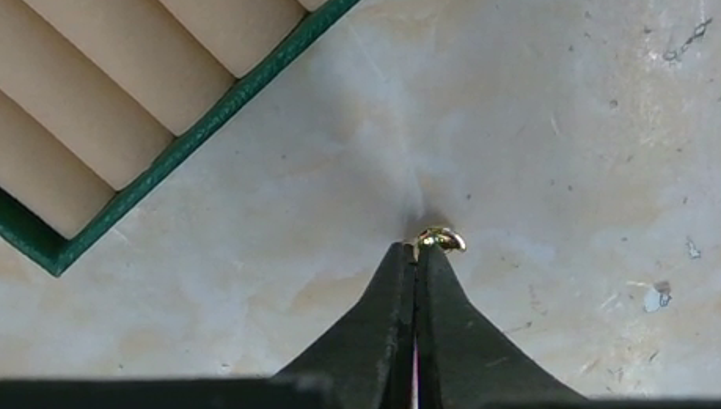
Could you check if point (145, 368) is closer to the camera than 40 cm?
yep

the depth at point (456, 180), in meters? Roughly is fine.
0.15 m

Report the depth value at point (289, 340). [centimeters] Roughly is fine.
17 cm

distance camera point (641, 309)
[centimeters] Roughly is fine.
16 cm

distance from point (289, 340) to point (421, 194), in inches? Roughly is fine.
2 in

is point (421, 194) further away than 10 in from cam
nope

